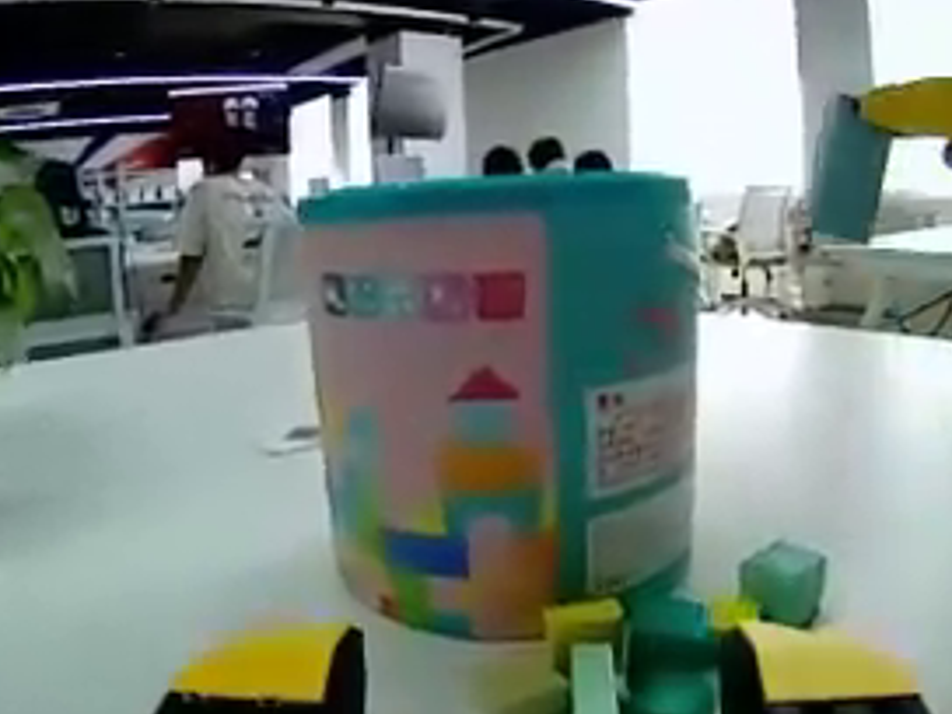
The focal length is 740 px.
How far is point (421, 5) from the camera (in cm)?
577.7
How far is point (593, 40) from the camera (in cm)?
601.2
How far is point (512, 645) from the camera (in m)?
0.309
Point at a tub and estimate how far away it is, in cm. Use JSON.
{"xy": [502, 400], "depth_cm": 29.1}
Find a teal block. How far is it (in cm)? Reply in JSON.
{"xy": [852, 173], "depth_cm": 27.4}
